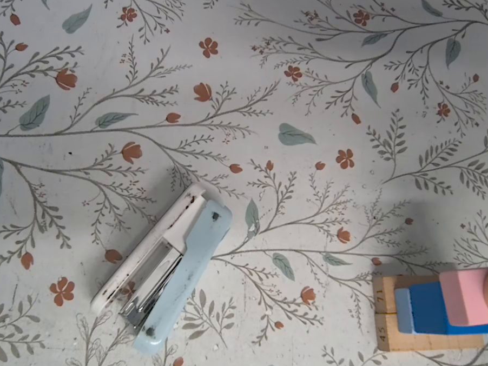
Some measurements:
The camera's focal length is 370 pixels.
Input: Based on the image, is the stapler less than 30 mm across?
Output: No
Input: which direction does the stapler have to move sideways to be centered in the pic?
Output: right
